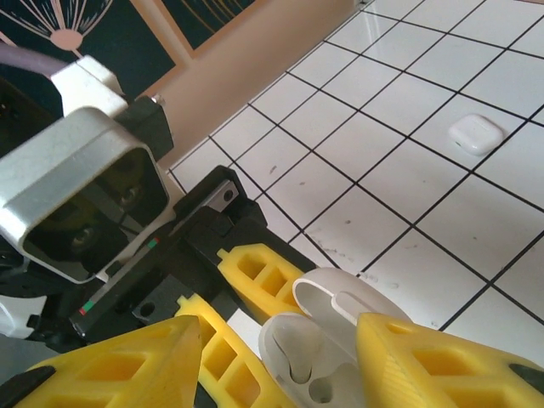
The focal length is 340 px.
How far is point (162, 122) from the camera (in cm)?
11.4
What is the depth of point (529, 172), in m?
0.382
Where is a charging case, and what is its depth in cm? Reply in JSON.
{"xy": [333, 297], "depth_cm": 10.0}
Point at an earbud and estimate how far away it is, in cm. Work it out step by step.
Location: (297, 336)
Edges: (289, 367), (302, 316)
Span in the image = √((302 - 289)² + (367 - 316)²) = 53 px
True span ≈ 1.6 cm
Distance from the camera = focal length × true span / span in the image = 340 × 1.6 / 53 = 10.3 cm
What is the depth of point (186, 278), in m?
0.144
